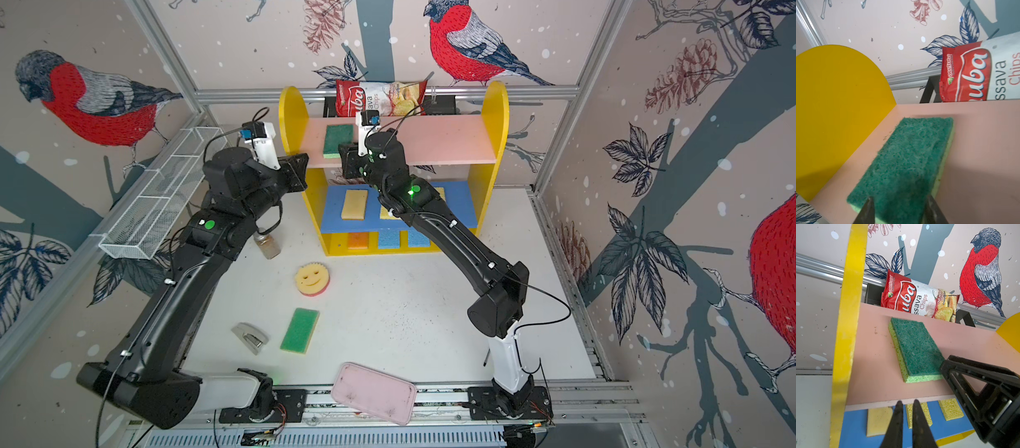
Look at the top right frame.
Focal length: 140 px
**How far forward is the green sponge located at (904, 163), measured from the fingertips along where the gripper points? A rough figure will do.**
4 centimetres

